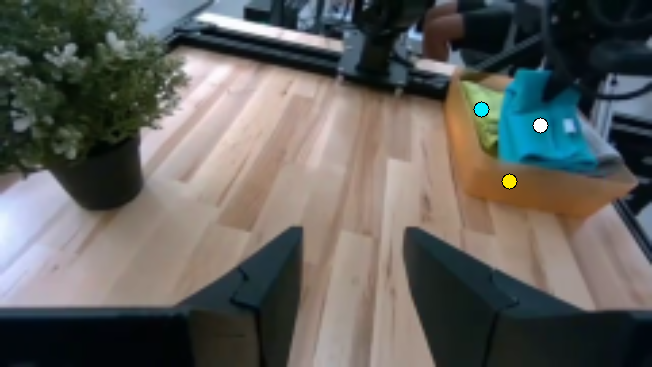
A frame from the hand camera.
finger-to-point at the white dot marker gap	37 cm.
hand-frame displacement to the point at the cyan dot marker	20 cm to the right, 0 cm up, 37 cm forward.
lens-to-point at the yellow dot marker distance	40 cm.
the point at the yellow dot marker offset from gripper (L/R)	21 cm to the right.
